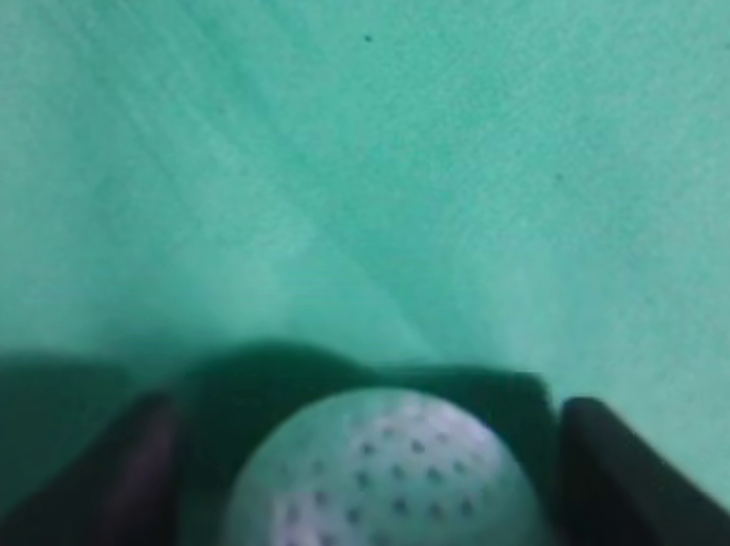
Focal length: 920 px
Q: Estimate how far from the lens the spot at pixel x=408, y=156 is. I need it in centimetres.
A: I'd say 13.9 cm.
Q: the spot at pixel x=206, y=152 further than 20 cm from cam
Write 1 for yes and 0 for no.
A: 0
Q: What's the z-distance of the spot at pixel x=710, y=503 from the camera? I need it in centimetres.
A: It's 9.1 cm away.
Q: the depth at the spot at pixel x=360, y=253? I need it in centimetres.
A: Roughly 14.0 cm from the viewpoint.
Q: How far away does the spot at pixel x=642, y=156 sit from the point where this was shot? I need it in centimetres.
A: Estimated at 14.1 cm.
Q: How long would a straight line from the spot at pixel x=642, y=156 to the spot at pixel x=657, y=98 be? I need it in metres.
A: Estimated: 0.009 m.
